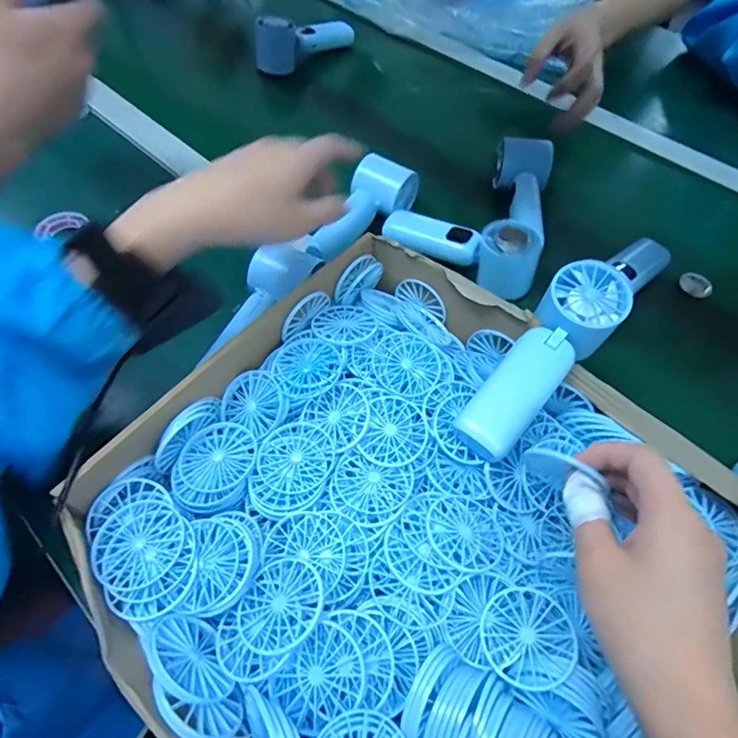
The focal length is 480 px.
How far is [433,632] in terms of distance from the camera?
0.872ft

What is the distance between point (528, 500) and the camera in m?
0.321

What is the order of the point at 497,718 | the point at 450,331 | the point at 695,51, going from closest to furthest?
the point at 497,718 < the point at 450,331 < the point at 695,51

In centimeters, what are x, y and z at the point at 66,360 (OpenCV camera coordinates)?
(-16.5, -0.5, 26.0)

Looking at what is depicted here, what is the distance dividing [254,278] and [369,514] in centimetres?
22.8

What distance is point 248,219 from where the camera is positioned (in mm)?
297

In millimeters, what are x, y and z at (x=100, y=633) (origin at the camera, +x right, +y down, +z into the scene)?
(-137, 135, 243)

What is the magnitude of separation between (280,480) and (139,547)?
88 mm

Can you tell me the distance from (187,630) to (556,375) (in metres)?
0.273

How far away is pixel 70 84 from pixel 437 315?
0.351m

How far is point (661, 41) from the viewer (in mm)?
936

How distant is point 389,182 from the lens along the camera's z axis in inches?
19.27

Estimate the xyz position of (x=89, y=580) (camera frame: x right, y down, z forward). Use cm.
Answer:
(-15.3, 11.5, 26.0)

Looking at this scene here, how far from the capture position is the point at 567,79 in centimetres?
49.8

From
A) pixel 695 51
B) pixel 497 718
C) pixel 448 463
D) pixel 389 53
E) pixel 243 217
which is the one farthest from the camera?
pixel 389 53

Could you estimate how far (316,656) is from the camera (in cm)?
25.1

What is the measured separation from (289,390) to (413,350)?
0.315 feet

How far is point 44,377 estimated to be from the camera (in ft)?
0.839

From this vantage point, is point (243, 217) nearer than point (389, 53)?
Yes

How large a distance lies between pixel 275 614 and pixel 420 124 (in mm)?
860

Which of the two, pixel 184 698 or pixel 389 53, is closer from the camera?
pixel 184 698

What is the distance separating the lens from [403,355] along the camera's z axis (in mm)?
355

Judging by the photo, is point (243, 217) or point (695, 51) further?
point (695, 51)
